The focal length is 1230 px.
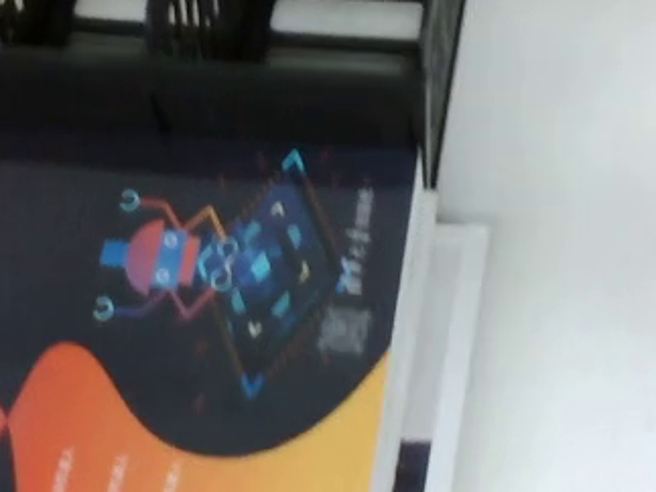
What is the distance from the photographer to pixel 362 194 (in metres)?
0.381

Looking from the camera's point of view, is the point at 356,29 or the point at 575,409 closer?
the point at 575,409

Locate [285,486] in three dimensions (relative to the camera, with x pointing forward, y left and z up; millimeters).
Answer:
(337, 12, -67)

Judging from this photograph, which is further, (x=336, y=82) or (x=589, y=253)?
(x=589, y=253)

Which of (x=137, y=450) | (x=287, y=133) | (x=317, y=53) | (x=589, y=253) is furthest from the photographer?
(x=317, y=53)

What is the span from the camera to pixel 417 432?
37.9 centimetres

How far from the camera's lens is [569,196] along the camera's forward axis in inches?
17.39

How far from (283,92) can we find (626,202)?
0.454ft

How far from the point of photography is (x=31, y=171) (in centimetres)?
39.6

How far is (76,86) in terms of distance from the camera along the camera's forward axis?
385 millimetres

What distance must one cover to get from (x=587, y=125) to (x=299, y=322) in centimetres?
15.3

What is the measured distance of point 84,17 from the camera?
497mm

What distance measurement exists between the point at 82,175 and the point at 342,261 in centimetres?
9.0

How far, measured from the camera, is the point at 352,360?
1.163 feet

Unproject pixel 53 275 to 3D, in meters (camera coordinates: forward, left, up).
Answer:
(0.377, 0.084, -0.009)

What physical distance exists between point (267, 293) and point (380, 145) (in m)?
0.060

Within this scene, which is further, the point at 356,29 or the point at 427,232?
the point at 356,29

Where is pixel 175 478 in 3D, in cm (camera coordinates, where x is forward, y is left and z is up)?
(34.0, 4.3, -6.5)

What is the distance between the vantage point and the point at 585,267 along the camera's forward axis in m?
0.427

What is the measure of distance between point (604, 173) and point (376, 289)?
0.121 metres

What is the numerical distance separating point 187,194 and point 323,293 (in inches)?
2.22

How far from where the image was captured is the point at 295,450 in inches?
13.46

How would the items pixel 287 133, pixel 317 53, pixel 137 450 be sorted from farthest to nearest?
pixel 317 53 > pixel 287 133 > pixel 137 450
